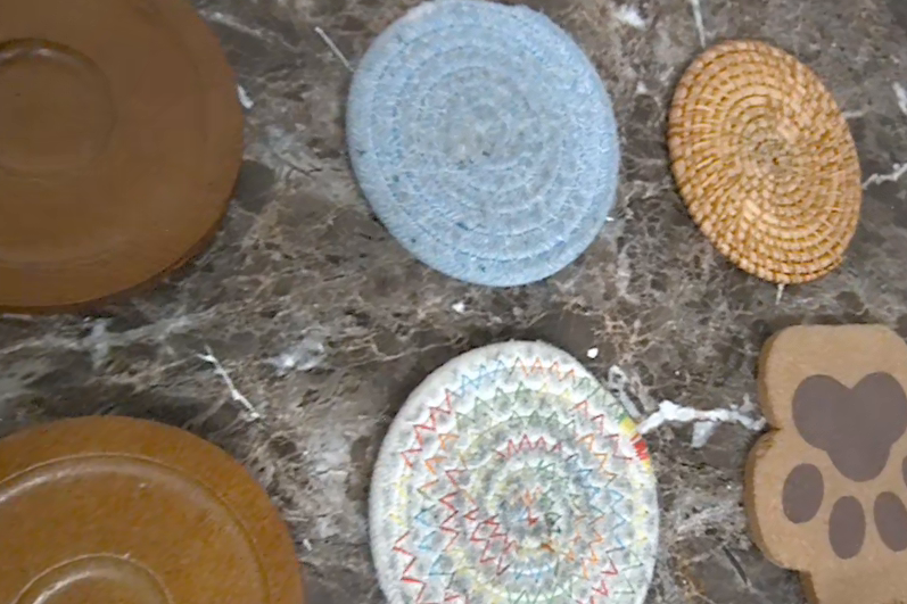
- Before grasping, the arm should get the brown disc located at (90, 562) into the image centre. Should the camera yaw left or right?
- Left.
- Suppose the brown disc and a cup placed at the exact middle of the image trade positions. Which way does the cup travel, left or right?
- Left.
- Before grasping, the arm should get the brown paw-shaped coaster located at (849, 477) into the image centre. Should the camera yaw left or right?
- Right.
